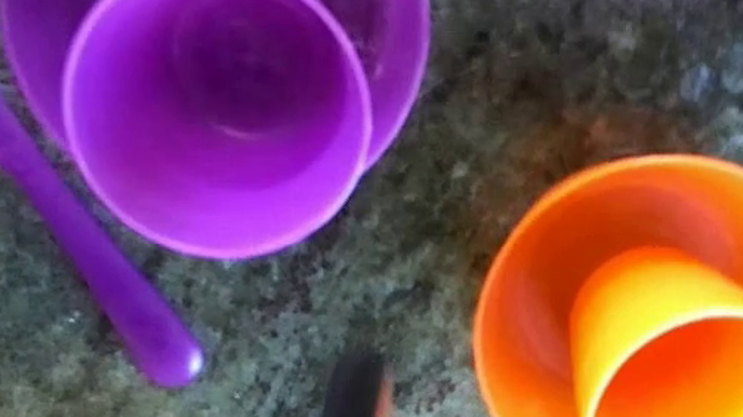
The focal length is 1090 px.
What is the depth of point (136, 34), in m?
0.302
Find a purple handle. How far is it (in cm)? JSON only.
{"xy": [160, 343], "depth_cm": 38.0}
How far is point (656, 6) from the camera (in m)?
0.362
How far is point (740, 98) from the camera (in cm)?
37.6
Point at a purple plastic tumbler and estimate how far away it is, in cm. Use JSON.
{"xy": [219, 121], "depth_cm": 35.4}
